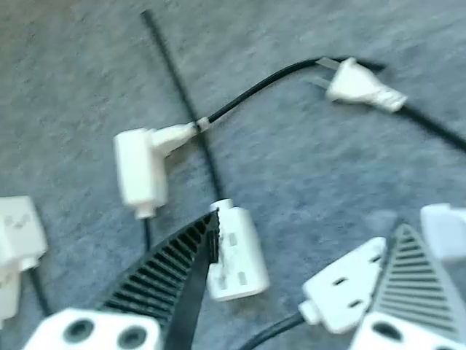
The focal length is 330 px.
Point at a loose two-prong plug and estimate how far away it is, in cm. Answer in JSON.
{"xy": [357, 83], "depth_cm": 21.6}
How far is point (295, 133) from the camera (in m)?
0.23
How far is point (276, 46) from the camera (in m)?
0.26
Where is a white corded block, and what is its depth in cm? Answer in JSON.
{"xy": [237, 252], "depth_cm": 20.2}
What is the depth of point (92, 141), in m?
0.29
